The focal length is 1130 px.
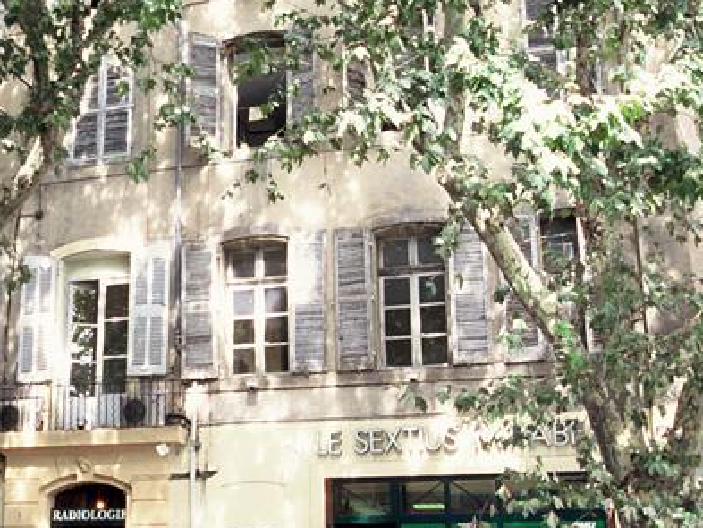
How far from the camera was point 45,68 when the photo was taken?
14219 millimetres

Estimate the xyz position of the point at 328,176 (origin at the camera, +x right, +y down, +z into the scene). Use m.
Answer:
(-0.37, -1.36, 17.56)

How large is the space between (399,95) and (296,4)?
27.4 ft

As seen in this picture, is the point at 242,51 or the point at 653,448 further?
the point at 242,51

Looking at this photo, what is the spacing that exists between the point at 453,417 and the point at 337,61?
6312 millimetres

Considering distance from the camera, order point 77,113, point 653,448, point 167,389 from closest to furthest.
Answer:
1. point 653,448
2. point 77,113
3. point 167,389

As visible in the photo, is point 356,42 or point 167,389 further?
point 167,389

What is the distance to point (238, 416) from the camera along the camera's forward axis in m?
16.9

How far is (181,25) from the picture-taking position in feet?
61.3

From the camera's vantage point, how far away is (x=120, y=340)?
59.0 feet

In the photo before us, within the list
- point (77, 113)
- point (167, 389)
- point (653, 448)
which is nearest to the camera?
point (653, 448)

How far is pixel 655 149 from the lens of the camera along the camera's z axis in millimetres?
10189

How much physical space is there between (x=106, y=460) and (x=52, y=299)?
2820 millimetres

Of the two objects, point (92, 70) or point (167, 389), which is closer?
point (92, 70)

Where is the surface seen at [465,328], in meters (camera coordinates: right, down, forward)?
(1.64, 0.93, 16.42)

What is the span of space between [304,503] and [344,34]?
7.31 meters

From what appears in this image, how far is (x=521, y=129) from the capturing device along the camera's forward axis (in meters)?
9.39

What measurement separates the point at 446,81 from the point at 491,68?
662mm

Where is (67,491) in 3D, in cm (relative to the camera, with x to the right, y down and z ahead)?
(-451, 361, 1754)

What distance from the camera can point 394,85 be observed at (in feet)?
35.0

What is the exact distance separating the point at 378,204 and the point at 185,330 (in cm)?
355

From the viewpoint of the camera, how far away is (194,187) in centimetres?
1801

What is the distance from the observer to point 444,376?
1639 cm
